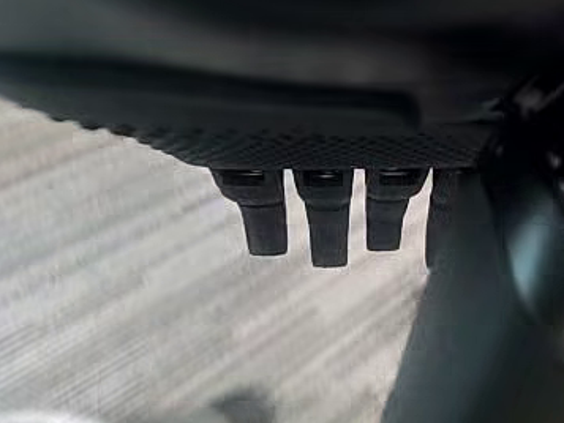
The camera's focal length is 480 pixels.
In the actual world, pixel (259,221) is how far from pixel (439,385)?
Estimated: 3.3 in.

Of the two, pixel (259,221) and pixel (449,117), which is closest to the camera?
The closer one is pixel (449,117).

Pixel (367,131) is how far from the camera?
Pixel (367,131) sits about 2.7 in away.

